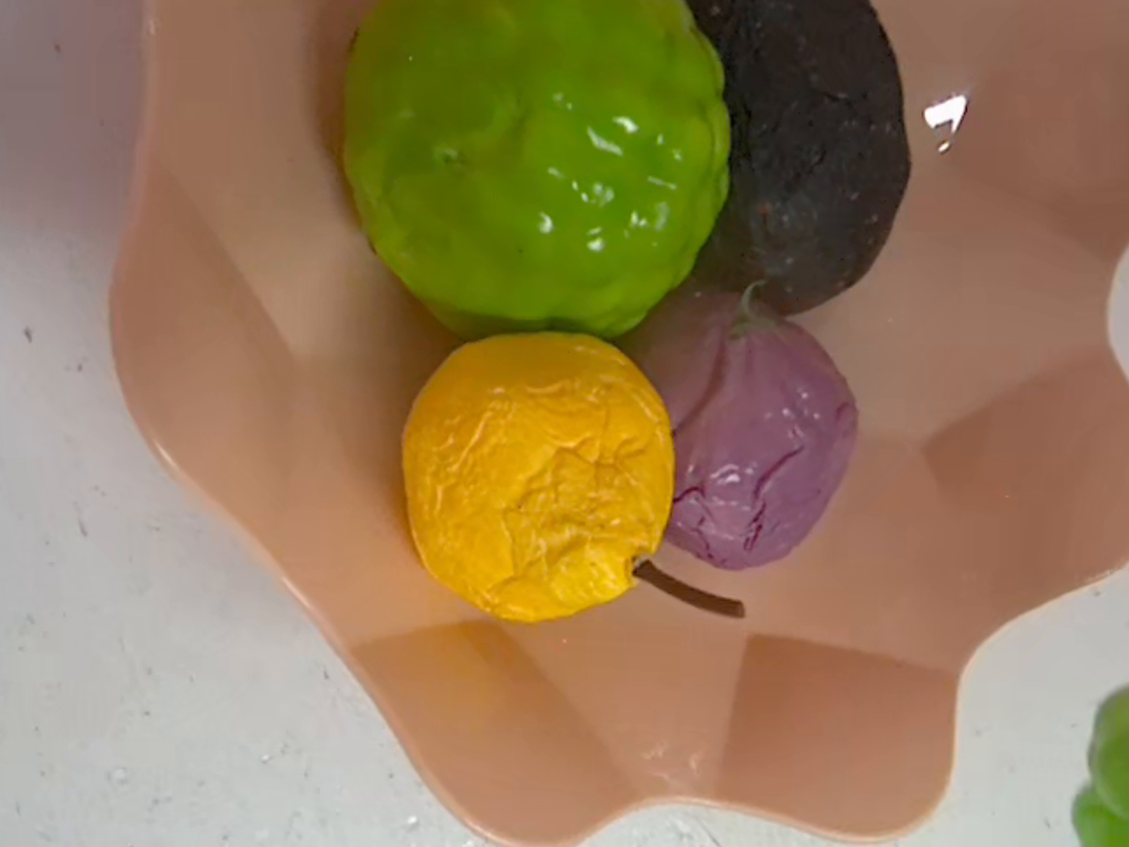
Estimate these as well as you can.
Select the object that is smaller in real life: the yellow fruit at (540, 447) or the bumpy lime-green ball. yellow fruit
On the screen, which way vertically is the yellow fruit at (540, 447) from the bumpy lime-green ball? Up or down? down
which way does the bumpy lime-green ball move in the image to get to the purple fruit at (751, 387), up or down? down
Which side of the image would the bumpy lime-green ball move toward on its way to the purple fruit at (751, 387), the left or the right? right
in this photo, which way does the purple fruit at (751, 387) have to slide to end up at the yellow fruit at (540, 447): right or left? left
